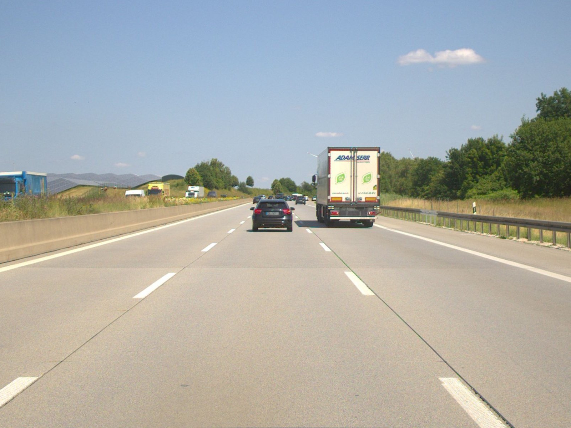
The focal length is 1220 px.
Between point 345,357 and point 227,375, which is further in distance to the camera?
point 345,357

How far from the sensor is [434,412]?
8.79 meters

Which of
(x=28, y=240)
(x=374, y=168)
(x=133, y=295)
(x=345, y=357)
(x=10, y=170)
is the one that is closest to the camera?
(x=345, y=357)

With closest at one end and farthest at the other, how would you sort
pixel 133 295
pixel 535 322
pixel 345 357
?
pixel 345 357, pixel 535 322, pixel 133 295

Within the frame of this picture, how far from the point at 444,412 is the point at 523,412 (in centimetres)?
57

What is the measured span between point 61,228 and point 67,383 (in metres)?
24.7

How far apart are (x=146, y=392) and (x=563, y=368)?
3910mm

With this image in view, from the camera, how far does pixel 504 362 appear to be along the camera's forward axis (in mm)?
11422

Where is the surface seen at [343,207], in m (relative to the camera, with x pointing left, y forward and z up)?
(-2.85, 59.63, 0.31)

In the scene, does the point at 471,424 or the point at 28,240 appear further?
the point at 28,240

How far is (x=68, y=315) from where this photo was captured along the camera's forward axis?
51.8 ft

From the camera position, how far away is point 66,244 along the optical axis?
114ft

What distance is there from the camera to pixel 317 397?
9550mm

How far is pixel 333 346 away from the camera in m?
12.6

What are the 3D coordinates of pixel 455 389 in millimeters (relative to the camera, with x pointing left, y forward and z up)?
(-1365, 9820, -1403)

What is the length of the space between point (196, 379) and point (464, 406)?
248cm

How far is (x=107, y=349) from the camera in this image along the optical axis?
1232 centimetres

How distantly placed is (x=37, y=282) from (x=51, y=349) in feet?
31.6

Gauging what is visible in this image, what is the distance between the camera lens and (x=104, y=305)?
17722 mm

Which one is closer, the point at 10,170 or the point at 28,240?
the point at 28,240

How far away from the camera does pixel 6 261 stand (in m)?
27.2

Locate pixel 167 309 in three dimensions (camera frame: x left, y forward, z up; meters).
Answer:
(1.61, 16.75, -1.30)

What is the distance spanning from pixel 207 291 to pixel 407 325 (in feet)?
19.6
